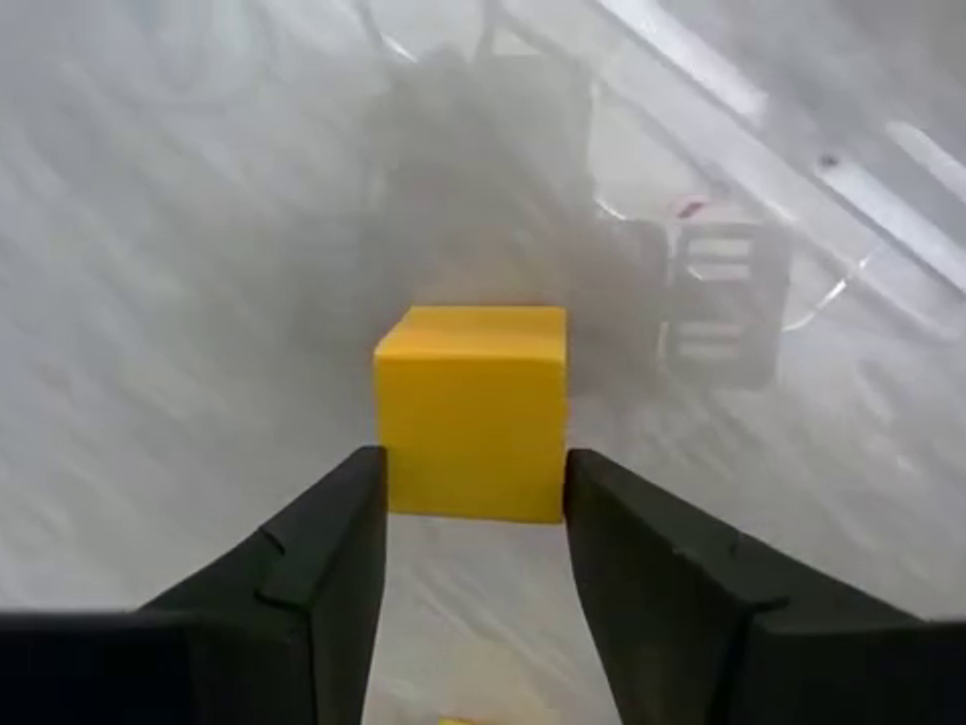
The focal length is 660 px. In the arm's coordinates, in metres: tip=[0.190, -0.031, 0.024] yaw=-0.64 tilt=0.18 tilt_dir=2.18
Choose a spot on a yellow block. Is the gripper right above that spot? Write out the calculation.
Yellow block: at (471, 411)
Where the gripper would land: (479, 472)
Error right in the image ≈ -0.001 m
Error up in the image ≈ 0.012 m
Image right, in the arm's axes = (cos(yaw), sin(yaw)) = (cos(-0.64), sin(-0.64)) = (0.802, -0.597)
Image up, in the arm's axes = (-sin(yaw), cos(yaw)) = (0.597, 0.802)
Move = error right × image right + error up × image up = -0.001 × (0.802, -0.597) + 0.012 × (0.597, 0.802) = (0.006, 0.010) m
Goal = tip + move = (0.190, -0.031) + (0.006, 0.010) = (0.196, -0.021) m
Distance to move = √(0.006² + 0.010²) = 0.012 m
Lined up (within 0.02 m)? 0.012 < 0.02, so yes
